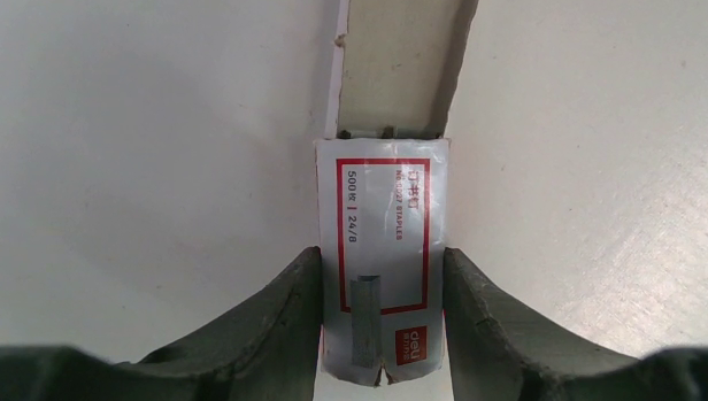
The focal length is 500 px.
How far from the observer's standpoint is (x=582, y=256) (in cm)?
14.2

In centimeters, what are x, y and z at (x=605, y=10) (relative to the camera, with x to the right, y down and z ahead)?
(7.0, -5.3, 13.3)

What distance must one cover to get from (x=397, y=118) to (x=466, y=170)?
0.03m

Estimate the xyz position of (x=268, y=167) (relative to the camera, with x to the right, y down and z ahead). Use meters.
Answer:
(-0.027, -0.010, 0.159)

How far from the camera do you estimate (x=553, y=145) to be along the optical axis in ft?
0.46

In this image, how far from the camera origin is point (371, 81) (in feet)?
0.45

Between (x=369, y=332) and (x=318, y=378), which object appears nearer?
(x=369, y=332)

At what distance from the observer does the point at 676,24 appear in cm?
12.9

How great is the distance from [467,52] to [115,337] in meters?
0.15

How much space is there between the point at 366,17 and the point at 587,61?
0.06 metres

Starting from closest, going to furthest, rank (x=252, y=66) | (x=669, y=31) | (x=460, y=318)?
(x=460, y=318), (x=669, y=31), (x=252, y=66)

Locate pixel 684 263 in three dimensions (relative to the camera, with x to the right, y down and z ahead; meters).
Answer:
(0.096, 0.018, 0.136)

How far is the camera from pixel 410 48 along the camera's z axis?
0.451 ft

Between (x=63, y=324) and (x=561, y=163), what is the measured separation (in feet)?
0.58

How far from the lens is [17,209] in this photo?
0.18 meters

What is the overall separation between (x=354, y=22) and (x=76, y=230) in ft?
0.39

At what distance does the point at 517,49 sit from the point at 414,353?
0.297 ft

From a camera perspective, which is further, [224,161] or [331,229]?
[224,161]

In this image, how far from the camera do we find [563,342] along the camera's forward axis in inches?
2.99

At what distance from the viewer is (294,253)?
0.16m

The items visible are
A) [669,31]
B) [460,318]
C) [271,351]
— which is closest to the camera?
[271,351]

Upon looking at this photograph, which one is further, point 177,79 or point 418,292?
point 177,79

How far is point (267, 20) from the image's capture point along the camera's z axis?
0.15 meters
